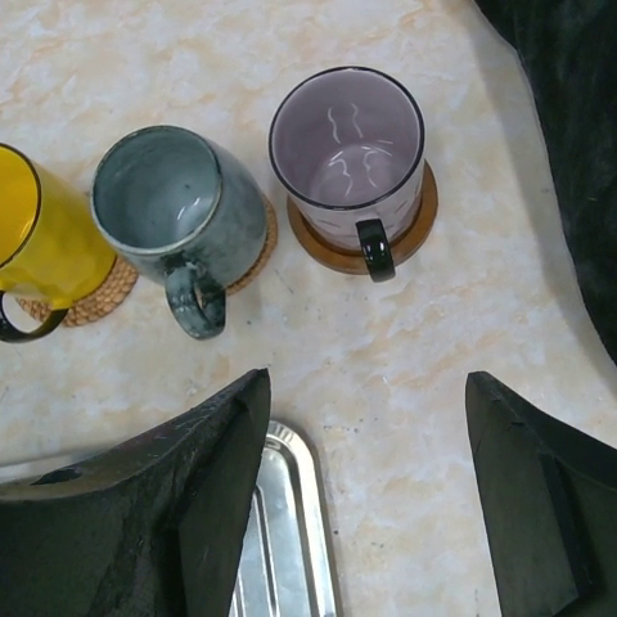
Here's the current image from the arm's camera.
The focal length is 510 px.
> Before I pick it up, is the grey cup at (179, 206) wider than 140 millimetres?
nope
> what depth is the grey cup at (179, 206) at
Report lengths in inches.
14.3 inches
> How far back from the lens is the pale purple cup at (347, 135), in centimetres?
34.0 centimetres
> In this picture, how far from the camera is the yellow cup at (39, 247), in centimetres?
29.6 centimetres
